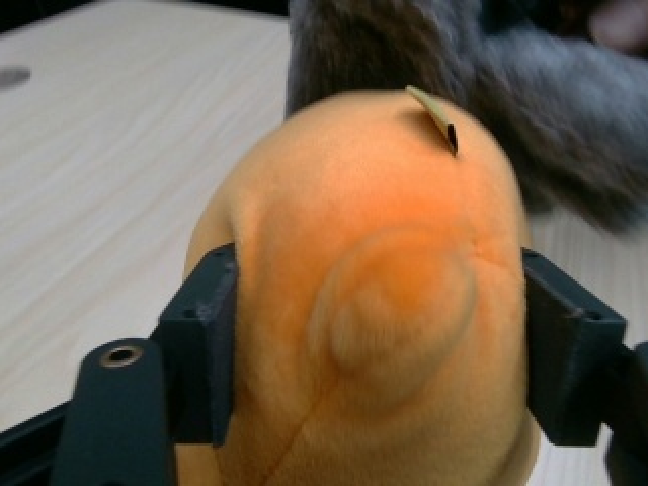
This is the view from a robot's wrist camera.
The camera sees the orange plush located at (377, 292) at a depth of 72 mm.
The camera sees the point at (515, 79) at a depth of 119 mm.
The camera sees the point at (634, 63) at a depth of 114 mm.
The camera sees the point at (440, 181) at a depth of 84 mm.
